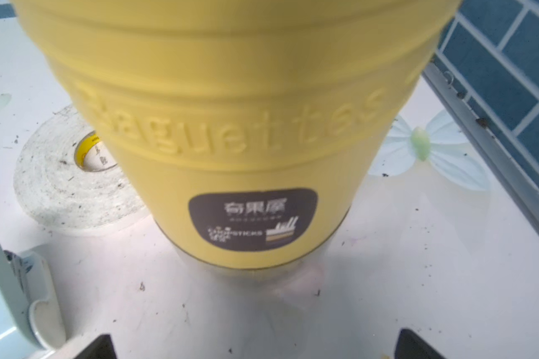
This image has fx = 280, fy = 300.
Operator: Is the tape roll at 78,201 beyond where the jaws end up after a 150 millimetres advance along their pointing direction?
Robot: no
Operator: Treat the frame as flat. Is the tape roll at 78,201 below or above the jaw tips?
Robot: above
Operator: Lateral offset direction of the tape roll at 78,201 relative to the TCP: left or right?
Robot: left
